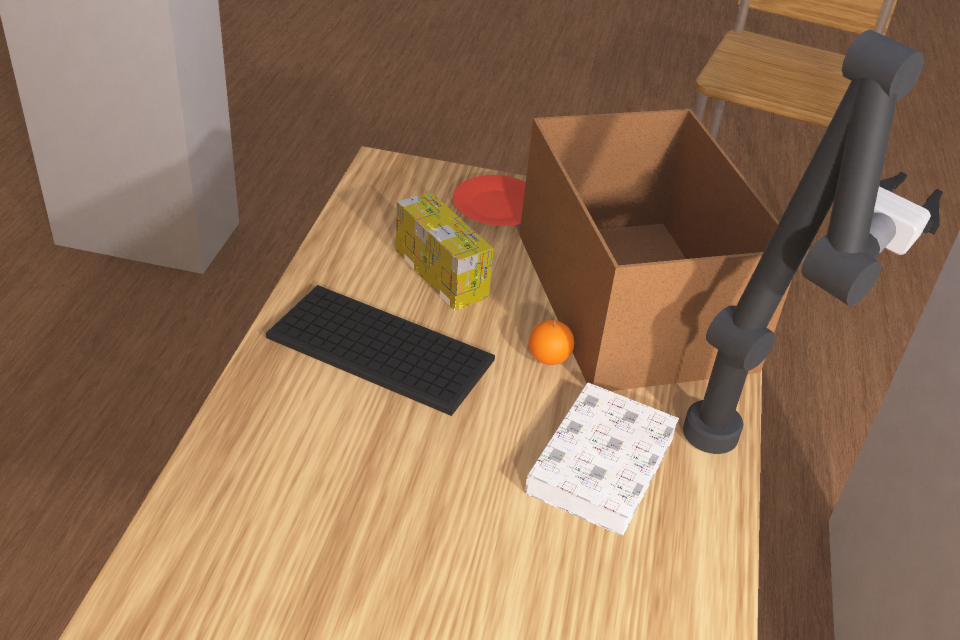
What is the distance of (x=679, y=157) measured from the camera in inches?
66.53

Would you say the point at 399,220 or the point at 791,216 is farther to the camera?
the point at 399,220

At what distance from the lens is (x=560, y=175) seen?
148.5cm

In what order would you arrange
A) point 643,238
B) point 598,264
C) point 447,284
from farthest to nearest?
point 643,238
point 447,284
point 598,264

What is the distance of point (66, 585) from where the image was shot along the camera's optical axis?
6.562 ft

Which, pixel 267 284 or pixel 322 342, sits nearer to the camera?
pixel 322 342

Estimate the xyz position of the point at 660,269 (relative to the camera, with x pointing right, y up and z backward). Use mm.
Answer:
(230, 64, -1327)

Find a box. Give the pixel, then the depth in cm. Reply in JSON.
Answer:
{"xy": [443, 250], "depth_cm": 153.1}

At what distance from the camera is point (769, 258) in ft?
4.028

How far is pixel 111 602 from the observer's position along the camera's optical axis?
3.742 feet

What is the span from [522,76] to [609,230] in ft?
6.994

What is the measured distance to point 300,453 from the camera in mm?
1326

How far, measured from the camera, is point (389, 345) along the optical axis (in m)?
1.473

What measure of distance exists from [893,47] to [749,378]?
54.4 centimetres

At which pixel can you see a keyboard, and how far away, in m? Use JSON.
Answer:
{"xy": [382, 349], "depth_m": 1.462}

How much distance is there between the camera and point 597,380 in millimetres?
1434

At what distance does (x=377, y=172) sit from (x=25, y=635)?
1.069 meters

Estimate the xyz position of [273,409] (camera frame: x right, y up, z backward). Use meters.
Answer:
(-0.275, -0.119, -1.381)

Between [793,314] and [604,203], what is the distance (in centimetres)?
127.4
